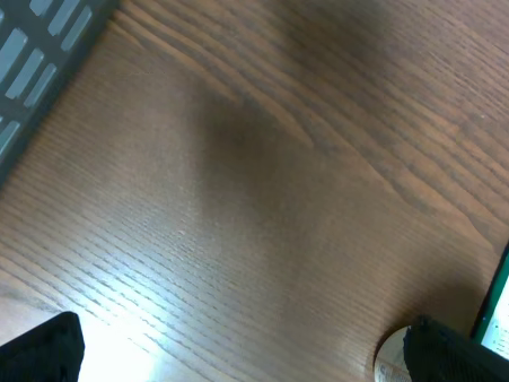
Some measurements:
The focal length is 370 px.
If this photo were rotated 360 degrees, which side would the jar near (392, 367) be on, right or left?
right
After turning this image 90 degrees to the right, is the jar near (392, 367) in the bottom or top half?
bottom
